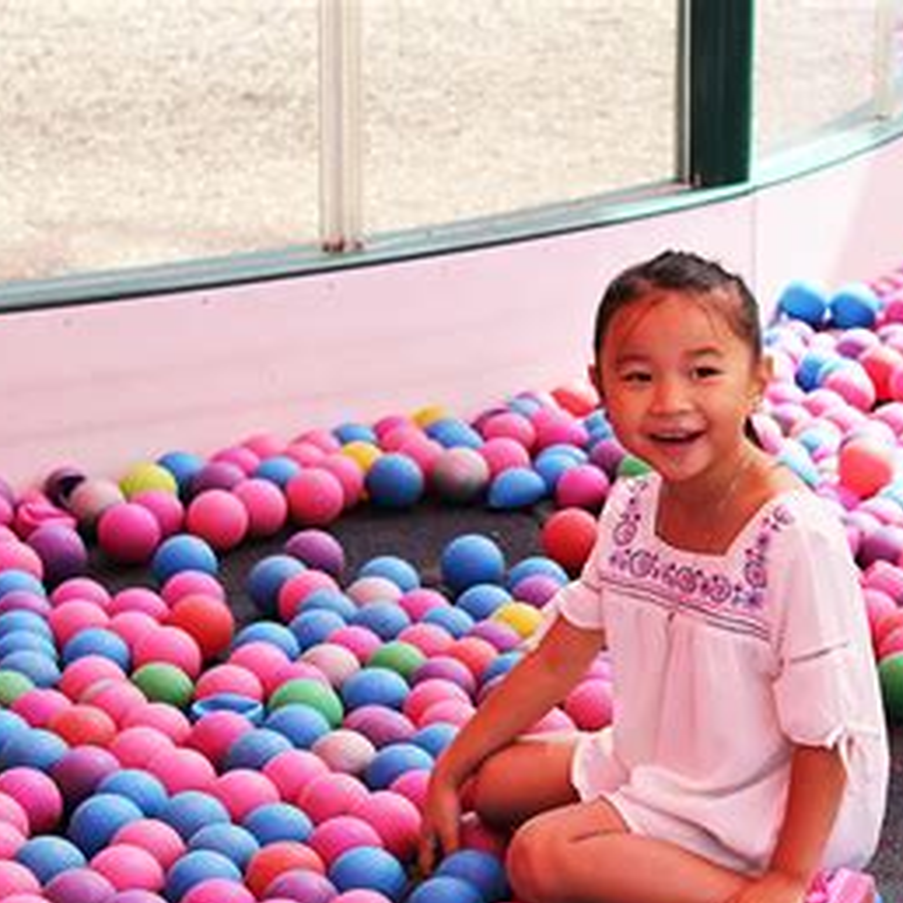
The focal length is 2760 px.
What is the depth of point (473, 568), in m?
4.320
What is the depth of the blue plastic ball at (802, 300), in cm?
569.9
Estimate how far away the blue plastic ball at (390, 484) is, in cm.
468.0
